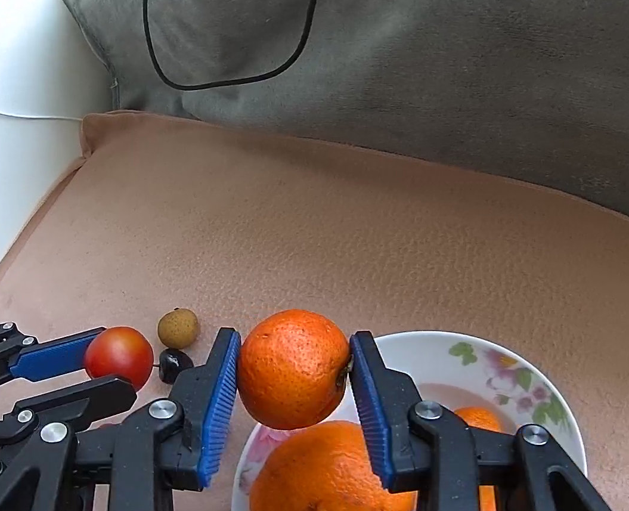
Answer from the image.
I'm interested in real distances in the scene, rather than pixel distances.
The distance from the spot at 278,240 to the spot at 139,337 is 0.140m.
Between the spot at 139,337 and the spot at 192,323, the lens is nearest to the spot at 139,337.
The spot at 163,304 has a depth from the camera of 0.265m.
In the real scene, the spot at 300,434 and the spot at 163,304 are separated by 0.163m, point to point.
